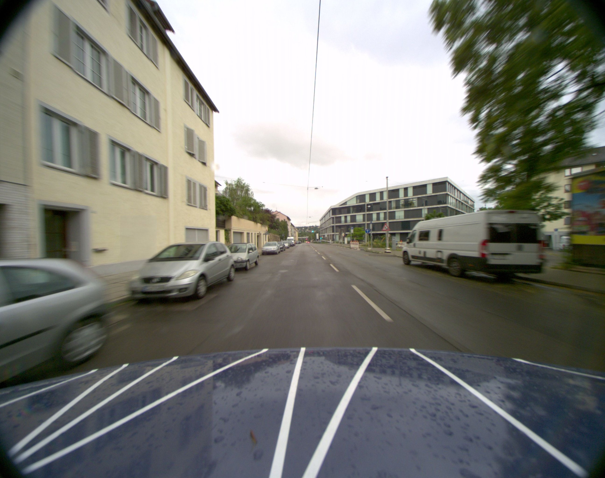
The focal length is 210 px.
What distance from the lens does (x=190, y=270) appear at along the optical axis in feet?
18.4

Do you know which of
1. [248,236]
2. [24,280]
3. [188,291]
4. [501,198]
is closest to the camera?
[24,280]

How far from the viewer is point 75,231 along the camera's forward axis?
7.38 meters

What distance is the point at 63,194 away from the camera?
6.84 meters

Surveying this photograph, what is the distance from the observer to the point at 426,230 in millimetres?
10947

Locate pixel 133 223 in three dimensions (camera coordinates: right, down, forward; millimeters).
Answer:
(-7747, -790, 9660)

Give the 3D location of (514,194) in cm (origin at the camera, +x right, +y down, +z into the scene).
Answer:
(712, -160, 718)

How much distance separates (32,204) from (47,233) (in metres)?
1.35

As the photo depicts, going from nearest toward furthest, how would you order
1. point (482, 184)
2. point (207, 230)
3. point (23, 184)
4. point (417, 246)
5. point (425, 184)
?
1. point (23, 184)
2. point (482, 184)
3. point (417, 246)
4. point (207, 230)
5. point (425, 184)

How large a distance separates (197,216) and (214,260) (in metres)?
9.86

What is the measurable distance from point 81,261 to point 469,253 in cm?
1374

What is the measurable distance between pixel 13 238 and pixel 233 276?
5770mm

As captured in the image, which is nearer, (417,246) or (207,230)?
(417,246)

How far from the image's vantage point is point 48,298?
309 centimetres

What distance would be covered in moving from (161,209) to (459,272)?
47.2ft

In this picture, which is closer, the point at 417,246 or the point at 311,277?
the point at 311,277

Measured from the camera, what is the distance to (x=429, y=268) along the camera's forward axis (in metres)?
9.54

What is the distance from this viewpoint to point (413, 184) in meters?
66.8

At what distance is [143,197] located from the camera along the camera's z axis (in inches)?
405

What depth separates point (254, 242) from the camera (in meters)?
32.0

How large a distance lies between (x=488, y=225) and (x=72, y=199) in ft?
45.4

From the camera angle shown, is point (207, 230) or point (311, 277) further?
point (207, 230)

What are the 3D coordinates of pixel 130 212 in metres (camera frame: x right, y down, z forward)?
(-7.74, -1.28, 9.51)
